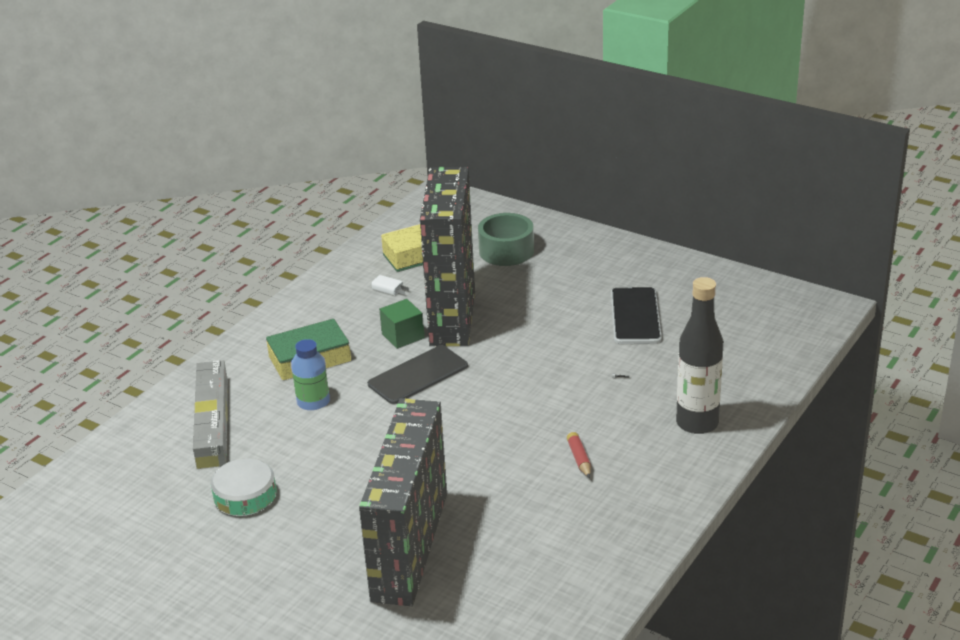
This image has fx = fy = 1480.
**Determine whether the surface at (500, 7) is located at a distance greater than 300 cm from the camera.**
Yes

**Determine whether the block near (402, 323) is located at a distance greater than 450 cm from the camera.**
No

**Determine whether the box near (210, 415) is located at a distance greater than 400 cm from the camera.**
No

**Determine whether the can near (243, 487) is located at a distance greater than 130 cm from the camera.**
Yes

**Determine whether the marker near (579, 453) is located at a distance greater than 91 cm from the camera.**
Yes

**Determine whether the surface at (408, 219) is located at a distance greater than 400 cm from the camera.**
No

